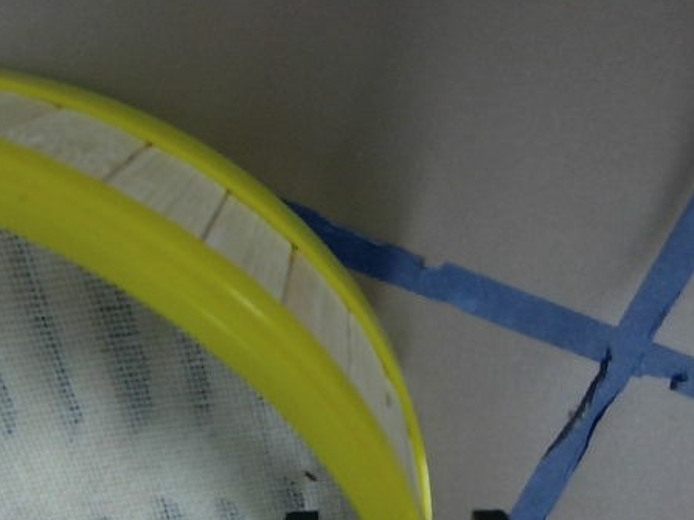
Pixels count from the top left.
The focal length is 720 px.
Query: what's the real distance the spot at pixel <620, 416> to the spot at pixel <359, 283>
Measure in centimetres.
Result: approximately 7 cm
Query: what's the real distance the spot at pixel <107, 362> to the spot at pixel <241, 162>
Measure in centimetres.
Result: approximately 5 cm
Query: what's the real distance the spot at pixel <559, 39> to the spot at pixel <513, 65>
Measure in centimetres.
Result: approximately 1 cm
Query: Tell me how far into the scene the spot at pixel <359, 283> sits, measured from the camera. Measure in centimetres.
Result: approximately 17 cm
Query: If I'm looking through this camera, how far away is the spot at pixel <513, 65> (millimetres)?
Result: approximately 150 mm
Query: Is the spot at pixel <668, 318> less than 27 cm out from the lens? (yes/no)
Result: yes
